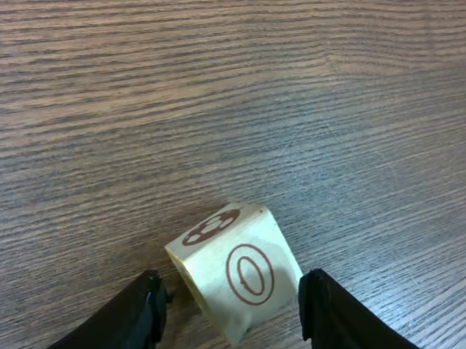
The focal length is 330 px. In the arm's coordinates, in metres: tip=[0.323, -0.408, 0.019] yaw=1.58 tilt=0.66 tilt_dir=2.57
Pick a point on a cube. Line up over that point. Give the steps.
Cube: pixel (231, 255)
Spot straight below the gripper: (233, 287)
Error right in the image ~ -0.004 m
Error up in the image ~ 0.010 m
Image right, in the arm's axes = (cos(yaw), sin(yaw)) = (cos(1.58), sin(1.58)) = (-0.009, 1.000)
Image up, in the arm's axes = (-sin(yaw), cos(yaw)) = (-1.000, -0.009)
Move = error right * image right + error up * image up = -0.004 * (-0.009, 1.000) + 0.010 * (-1.000, -0.009) = (-0.010, -0.004) m
Goal = tip + move = (0.323, -0.408) + (-0.010, -0.004) = (0.313, -0.412) m
Distance to move = sqrt((-0.010)**2 + (-0.004)**2) = 0.011 m
Already lined up (within 0.02 m)? 0.011 < 0.02, so yes
